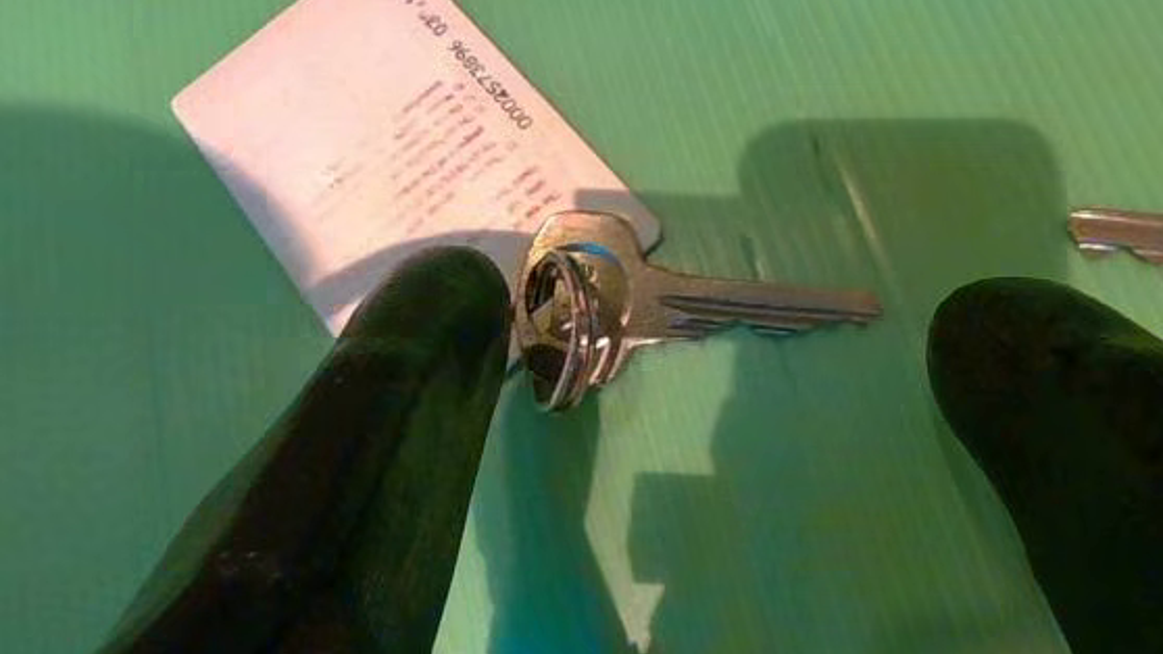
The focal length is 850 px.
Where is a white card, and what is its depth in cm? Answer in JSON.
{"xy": [372, 134], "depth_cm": 13.0}
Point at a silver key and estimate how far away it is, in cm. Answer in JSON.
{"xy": [590, 303], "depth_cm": 11.1}
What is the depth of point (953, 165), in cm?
12.1
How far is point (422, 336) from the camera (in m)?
0.078
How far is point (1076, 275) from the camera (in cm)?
11.4
